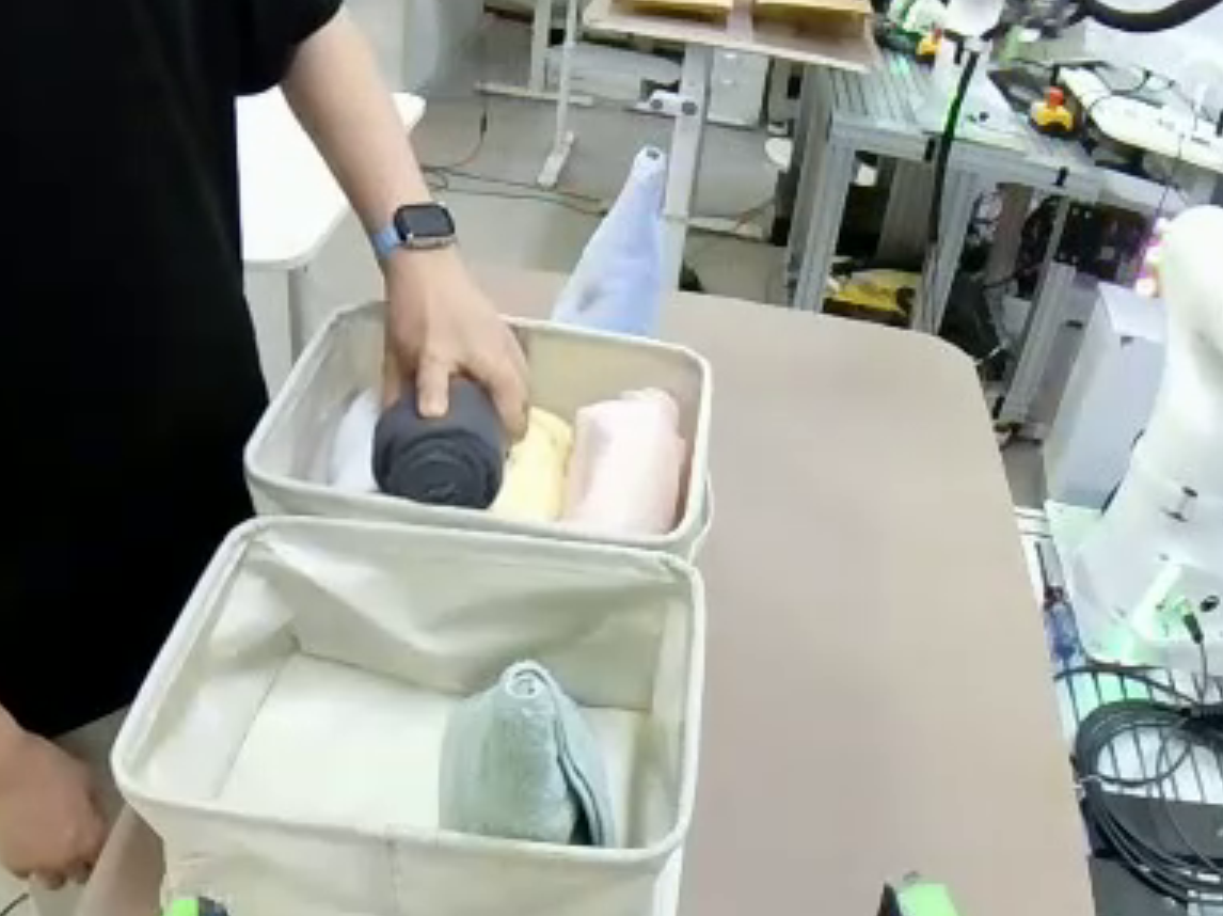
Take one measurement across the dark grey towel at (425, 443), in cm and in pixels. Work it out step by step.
True size ≈ 8.3 cm
Endpoints: (376, 443), (504, 443)
Apparent size = 504 − 376 = 128 px
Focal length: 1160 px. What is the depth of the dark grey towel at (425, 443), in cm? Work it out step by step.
Depth = focal length × true size ÷ apparent size = 1160 × 8.3 ÷ 128 = 75.2 cm
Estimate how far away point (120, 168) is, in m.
0.58
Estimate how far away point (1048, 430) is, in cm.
247.6
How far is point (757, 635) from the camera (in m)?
0.80
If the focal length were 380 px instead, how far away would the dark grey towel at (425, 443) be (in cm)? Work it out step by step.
Depth = focal length × true size ÷ apparent size = 380 × 8.3 ÷ 128 = 24.6 cm
